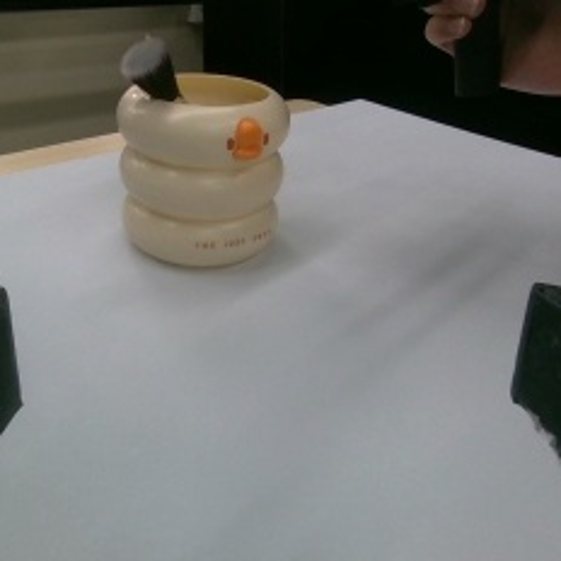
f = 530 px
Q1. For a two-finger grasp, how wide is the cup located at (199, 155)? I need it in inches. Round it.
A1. Roughly 4 in.

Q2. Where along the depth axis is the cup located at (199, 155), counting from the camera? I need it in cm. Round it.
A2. Roughly 28 cm.

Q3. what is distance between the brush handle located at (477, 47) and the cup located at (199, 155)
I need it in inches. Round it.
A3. Roughly 7 in.

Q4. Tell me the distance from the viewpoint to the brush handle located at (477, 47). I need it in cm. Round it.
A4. Roughly 29 cm.

